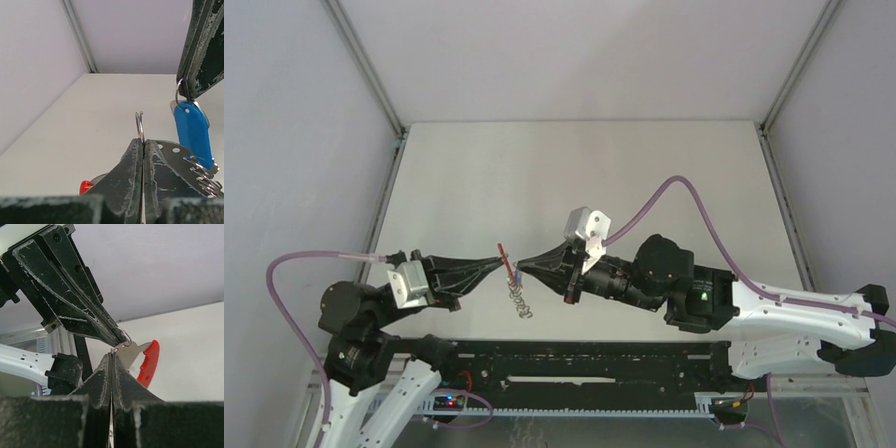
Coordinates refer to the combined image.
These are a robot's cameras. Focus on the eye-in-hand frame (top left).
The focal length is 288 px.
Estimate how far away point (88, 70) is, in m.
1.164
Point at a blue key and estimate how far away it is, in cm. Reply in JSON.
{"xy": [193, 131], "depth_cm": 15.5}
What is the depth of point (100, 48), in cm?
110.5
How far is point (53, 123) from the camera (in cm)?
90.1
